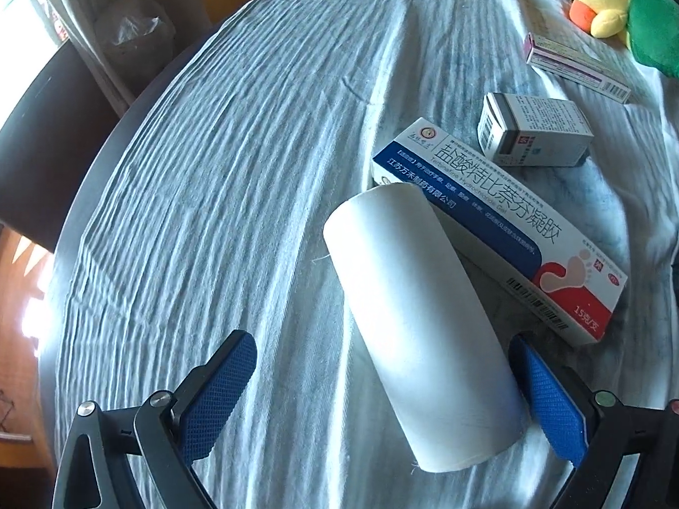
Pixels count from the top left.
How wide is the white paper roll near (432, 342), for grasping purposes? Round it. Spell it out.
Four centimetres
